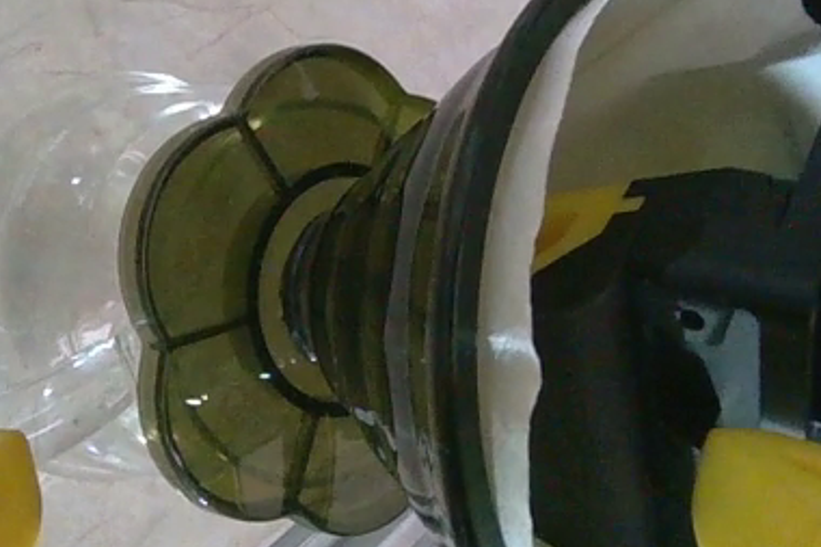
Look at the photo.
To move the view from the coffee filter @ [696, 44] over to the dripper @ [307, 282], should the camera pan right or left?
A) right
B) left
B) left
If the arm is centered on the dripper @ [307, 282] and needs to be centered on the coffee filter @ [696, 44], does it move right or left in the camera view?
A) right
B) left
A) right
